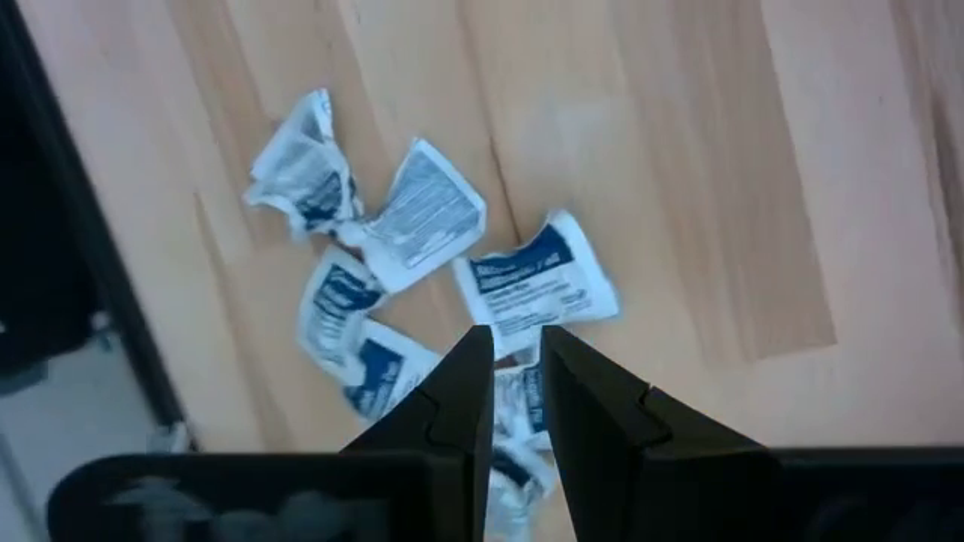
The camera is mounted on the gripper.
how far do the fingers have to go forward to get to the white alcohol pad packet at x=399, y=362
For the fingertips to be even with the white alcohol pad packet at x=399, y=362, the arm must advance 3.0 inches.
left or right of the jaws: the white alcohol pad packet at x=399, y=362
The white alcohol pad packet at x=399, y=362 lies to the gripper's left.
